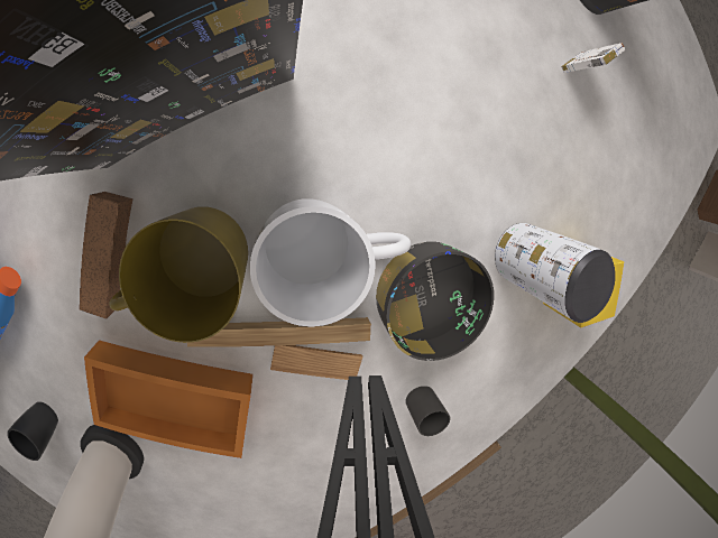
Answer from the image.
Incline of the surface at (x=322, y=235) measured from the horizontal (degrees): 0
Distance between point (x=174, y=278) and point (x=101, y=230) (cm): 8.3
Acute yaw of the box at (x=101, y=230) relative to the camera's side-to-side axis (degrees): 71
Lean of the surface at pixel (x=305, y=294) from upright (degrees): 3
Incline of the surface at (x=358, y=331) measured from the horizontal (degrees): 0
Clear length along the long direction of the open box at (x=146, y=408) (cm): 15.9
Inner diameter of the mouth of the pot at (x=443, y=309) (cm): 10.5
